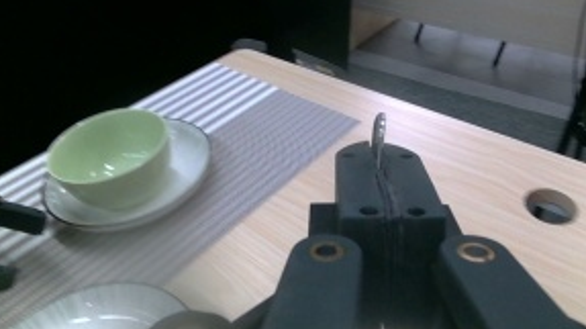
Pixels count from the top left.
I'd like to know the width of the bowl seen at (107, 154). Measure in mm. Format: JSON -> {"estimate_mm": 122}
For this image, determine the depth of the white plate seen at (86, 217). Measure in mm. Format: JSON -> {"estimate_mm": 448}
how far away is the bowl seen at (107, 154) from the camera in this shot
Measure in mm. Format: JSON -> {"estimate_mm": 502}
